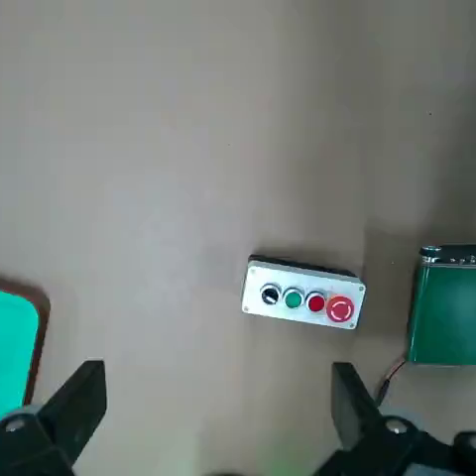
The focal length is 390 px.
(1) Say the depth of the control box at (283, 290).
Solution: 0.552 m.
(2) camera to the small red button at (340, 309) distance pls
Solution: 0.543 m.
(3) Before the grasp: does the small red button at (340, 309) fit within a 0.02 m grip aperture? Write 1 for yes and 0 for no.
Solution: 0
(4) If you measured straight from the control box at (283, 290) to the small red button at (340, 309) with a ruler, what would you get?
Solution: 0.085 m.
